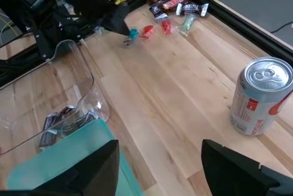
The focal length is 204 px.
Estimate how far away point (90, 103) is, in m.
0.441
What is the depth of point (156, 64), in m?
0.465
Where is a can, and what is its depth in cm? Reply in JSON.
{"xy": [259, 94], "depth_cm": 24.4}
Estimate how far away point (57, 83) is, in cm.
51.5
